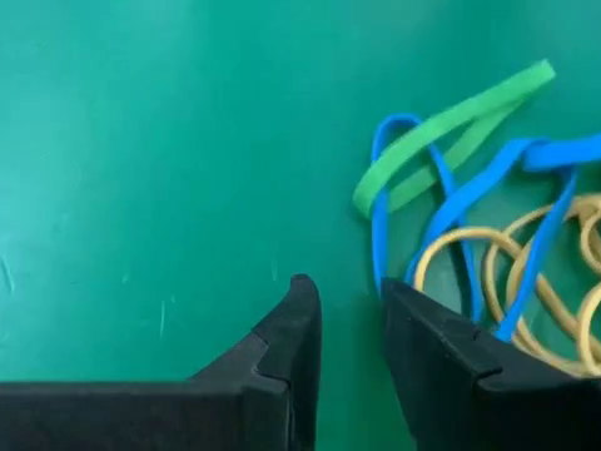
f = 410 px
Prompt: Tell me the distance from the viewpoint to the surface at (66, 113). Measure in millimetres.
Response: 152 millimetres

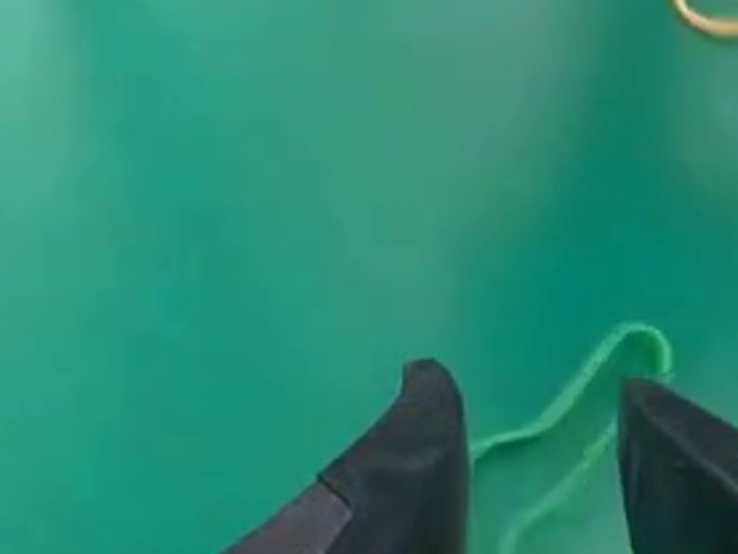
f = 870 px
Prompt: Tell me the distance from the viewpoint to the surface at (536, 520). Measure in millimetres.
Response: 171 millimetres

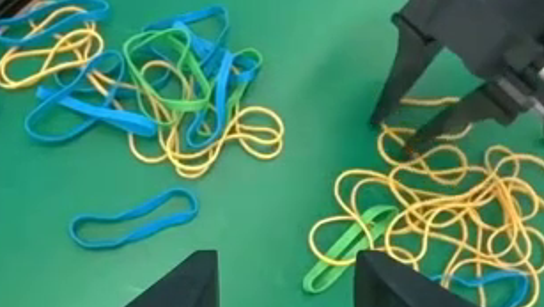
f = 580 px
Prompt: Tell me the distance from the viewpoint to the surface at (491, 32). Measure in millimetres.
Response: 296 millimetres

